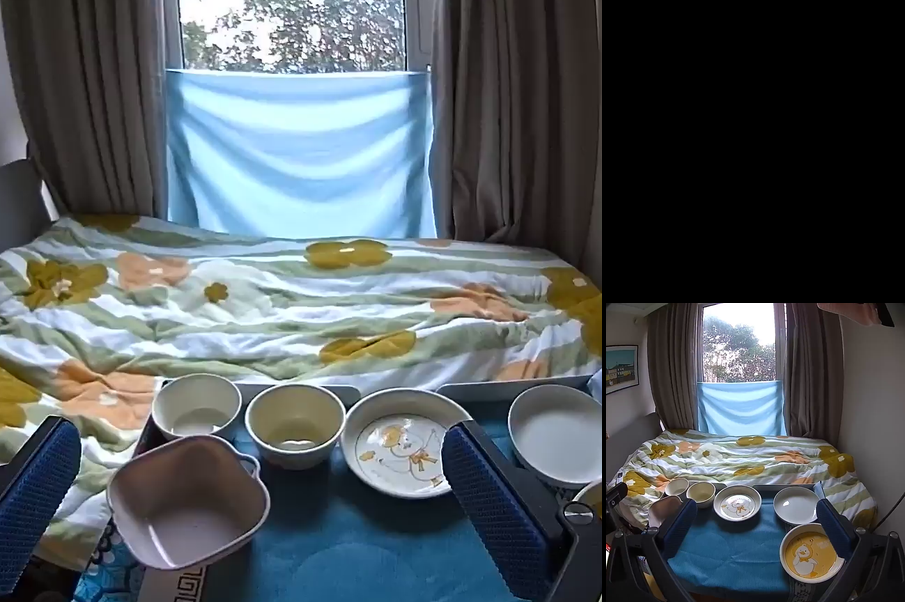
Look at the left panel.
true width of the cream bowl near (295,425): 11.3 cm
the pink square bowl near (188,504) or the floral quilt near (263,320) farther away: the floral quilt
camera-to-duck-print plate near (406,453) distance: 47.8 cm
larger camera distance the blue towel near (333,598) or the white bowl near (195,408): the white bowl
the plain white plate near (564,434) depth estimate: 45.8 cm
